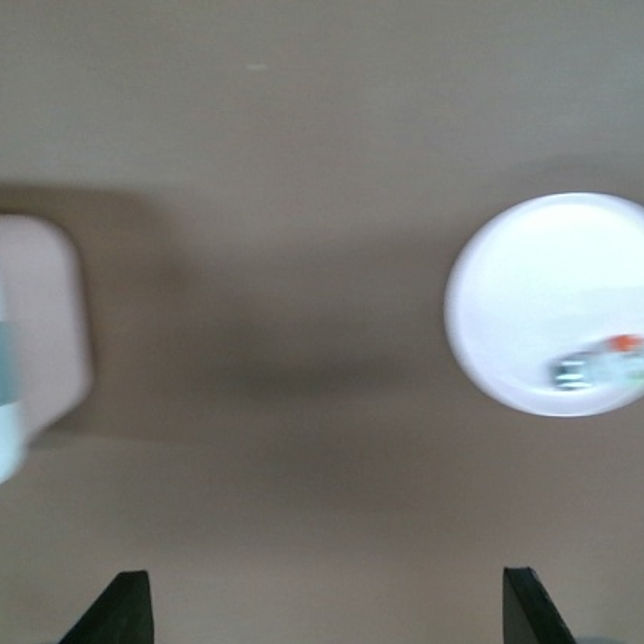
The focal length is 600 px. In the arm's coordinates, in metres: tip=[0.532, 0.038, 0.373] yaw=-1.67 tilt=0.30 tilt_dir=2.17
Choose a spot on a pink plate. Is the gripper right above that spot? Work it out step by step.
Pink plate: at (549, 284)
Spot straight below the gripper: (448, 302)
Gap right in the image ≈ 0.083 m
Gap up in the image ≈ 0.018 m
Image right, in the arm's axes = (cos(yaw), sin(yaw)) = (cos(-1.67), sin(-1.67)) = (-0.099, -0.995)
Image up, in the arm's axes = (-sin(yaw), cos(yaw)) = (0.995, -0.099)
Move = gap right × image right + gap up × image up = 0.083 × (-0.099, -0.995) + 0.018 × (0.995, -0.099) = (0.010, -0.084) m
Target = tip + move = (0.532, 0.038) + (0.010, -0.084) = (0.542, -0.046) m
Distance to move = √(0.010² + (-0.084)²) = 0.085 m
Lined up (within 0.02 m)? 0.085 ≥ 0.02, so no
